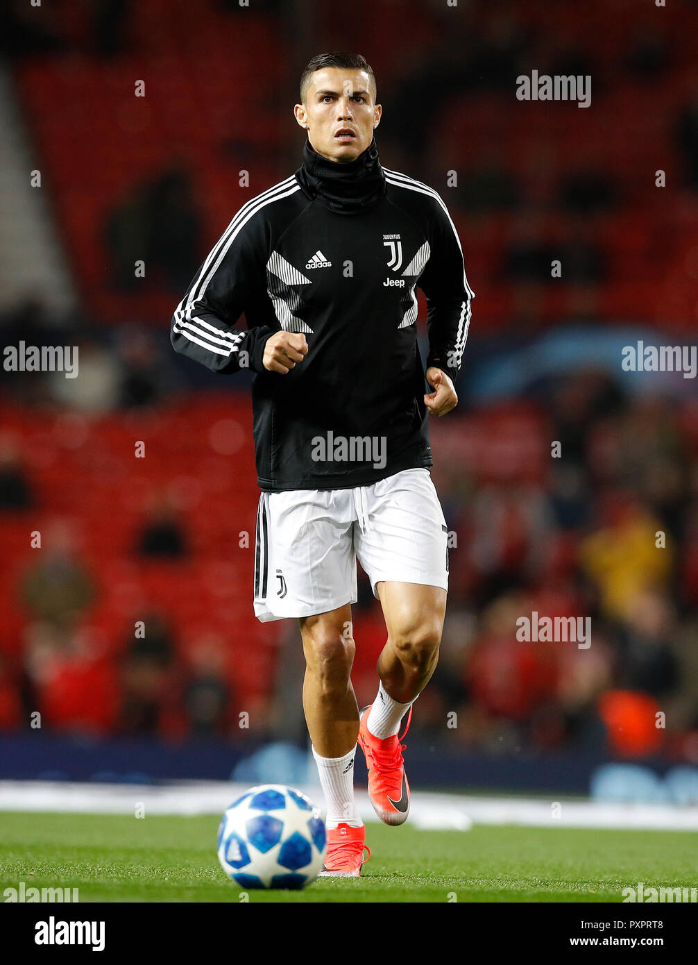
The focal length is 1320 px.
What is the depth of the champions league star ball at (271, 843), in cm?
373.2
